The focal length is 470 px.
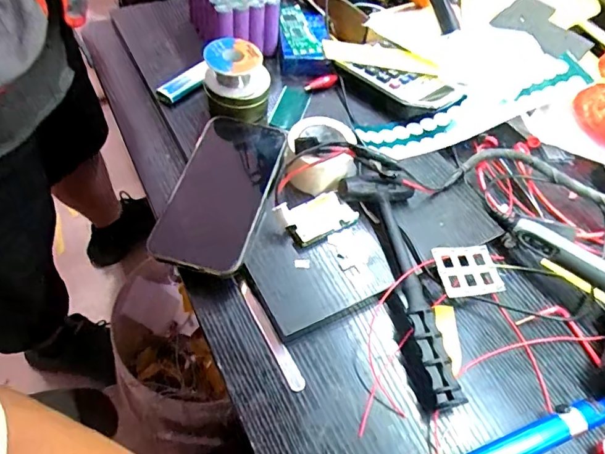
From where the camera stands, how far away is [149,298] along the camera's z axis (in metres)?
0.774

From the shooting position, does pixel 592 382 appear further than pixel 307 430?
Yes

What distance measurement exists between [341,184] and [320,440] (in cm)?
21.3

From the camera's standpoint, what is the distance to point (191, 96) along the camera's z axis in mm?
511

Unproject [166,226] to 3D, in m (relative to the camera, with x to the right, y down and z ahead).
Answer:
(-0.186, 0.000, 0.641)

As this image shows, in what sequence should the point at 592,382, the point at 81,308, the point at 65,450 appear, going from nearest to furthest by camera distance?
the point at 65,450 < the point at 592,382 < the point at 81,308

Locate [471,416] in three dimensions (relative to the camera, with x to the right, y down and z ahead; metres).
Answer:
(0.128, 0.143, 0.356)

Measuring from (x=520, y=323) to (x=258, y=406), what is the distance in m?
0.232

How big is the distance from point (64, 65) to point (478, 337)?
491 mm

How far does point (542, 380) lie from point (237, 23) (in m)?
0.465

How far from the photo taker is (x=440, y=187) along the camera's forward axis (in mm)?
457

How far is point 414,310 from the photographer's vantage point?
0.369 meters

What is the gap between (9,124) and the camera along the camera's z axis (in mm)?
438

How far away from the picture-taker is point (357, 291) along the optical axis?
15.15 inches

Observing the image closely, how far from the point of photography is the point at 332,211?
42.0 centimetres

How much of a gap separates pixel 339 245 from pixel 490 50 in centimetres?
29.2

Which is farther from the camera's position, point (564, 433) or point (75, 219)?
point (75, 219)

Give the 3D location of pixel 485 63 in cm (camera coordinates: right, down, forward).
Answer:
(20.2, -18.0, 51.9)

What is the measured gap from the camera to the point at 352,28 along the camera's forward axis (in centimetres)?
62.4

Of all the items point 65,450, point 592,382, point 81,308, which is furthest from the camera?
point 81,308

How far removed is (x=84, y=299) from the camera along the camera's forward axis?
1141 mm

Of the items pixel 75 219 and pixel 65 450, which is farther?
pixel 75 219

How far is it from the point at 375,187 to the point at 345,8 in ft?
1.009
